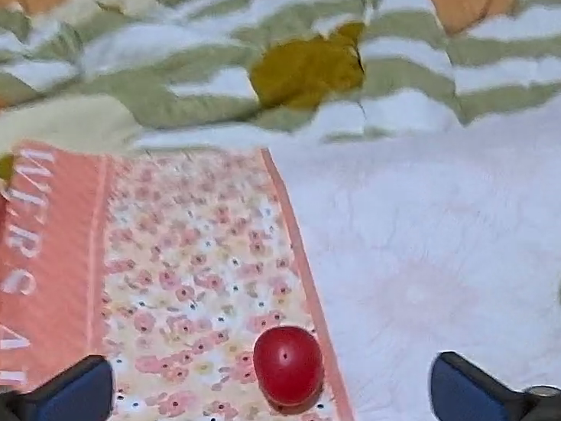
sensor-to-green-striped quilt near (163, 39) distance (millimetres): 778
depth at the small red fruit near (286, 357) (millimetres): 232
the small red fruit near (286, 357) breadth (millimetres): 28
